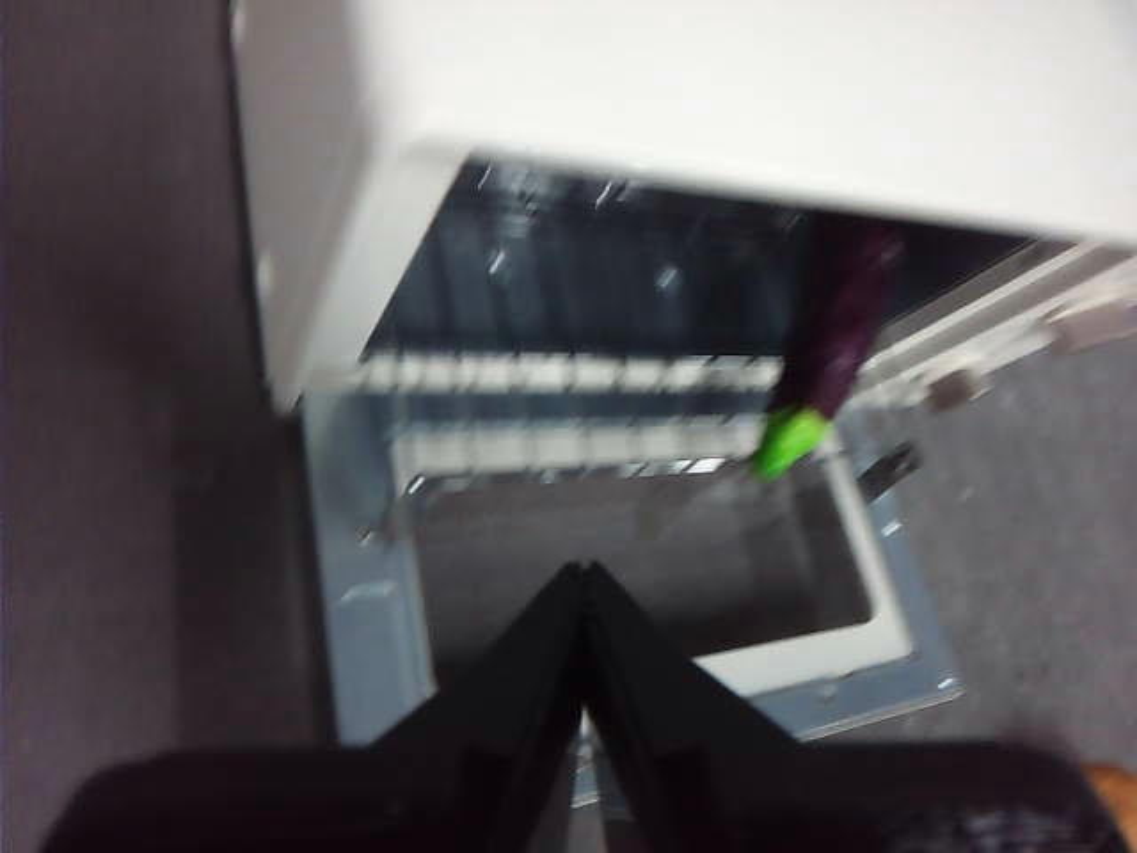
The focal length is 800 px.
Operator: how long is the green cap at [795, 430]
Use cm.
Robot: 3.4 cm.
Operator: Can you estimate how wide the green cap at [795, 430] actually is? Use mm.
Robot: 19 mm.
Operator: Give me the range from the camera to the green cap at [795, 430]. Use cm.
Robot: 32.4 cm.
